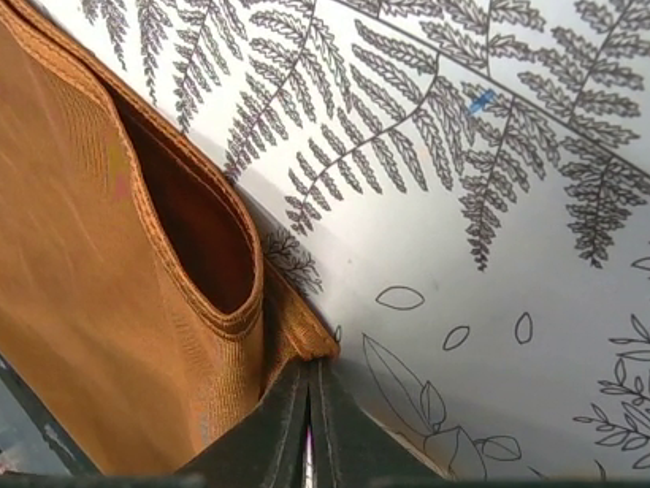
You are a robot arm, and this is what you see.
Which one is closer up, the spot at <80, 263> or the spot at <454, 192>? The spot at <454, 192>
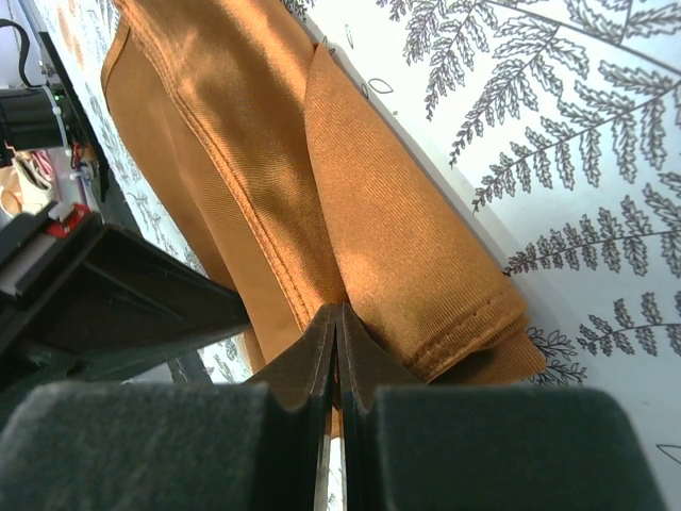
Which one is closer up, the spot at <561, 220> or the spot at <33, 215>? The spot at <561, 220>
